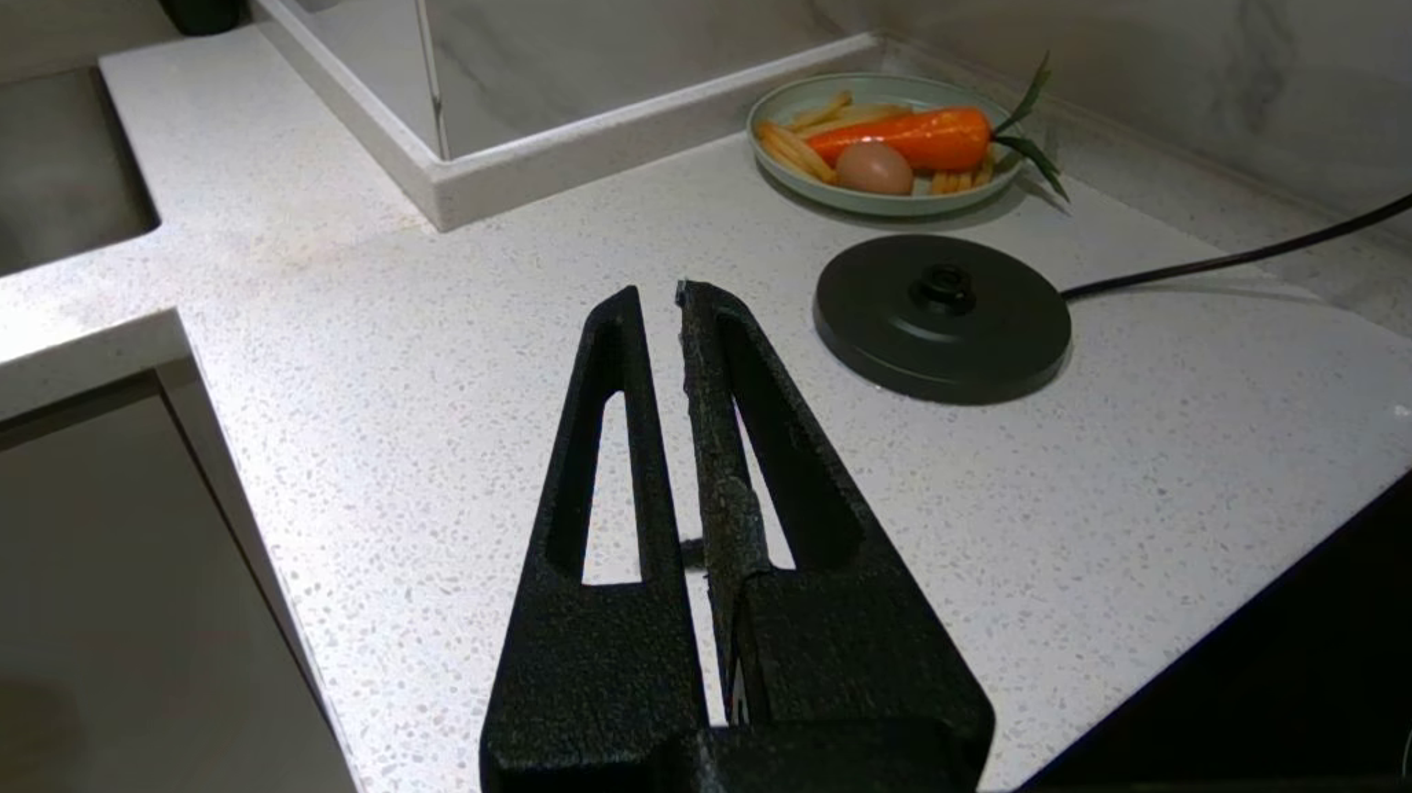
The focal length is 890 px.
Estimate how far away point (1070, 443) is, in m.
0.423
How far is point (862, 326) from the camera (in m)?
0.472
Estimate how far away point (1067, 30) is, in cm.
59.8
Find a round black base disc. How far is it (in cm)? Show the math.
Position in the image: (941, 315)
Endpoints: (816, 298), (1070, 340)
Size in pixels = sqrt((1070 - 816)^2 + (340 - 298)^2) = 257 px
Real size ≈ 13.1 cm
Depth = focal length * real size / size in pixels = 890 * 13.1 / 257 = 45.4 cm
